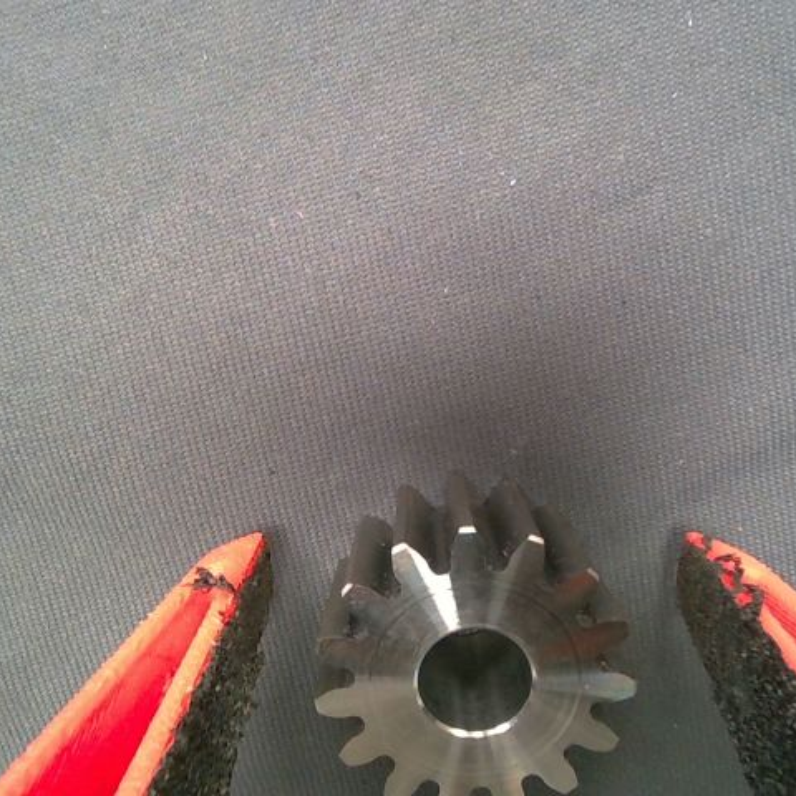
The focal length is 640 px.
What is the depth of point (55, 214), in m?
0.096
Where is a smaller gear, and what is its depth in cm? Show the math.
Pixel: (473, 665)
Endpoints: (320, 635), (624, 635)
Apparent span = 624 - 320 = 304 px
Actual span ≈ 3.9 cm
Distance = focal length × actual span / apparent span = 640 × 3.9 / 304 = 8.2 cm
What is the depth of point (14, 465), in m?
0.101
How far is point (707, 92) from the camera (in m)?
0.095
